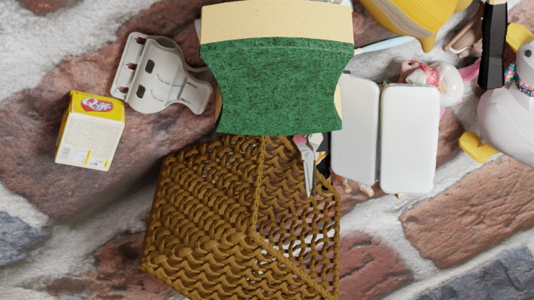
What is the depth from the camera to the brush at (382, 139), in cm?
119.9
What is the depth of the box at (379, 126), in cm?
108.2
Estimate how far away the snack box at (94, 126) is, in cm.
103.6
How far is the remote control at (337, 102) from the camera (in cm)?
112.2
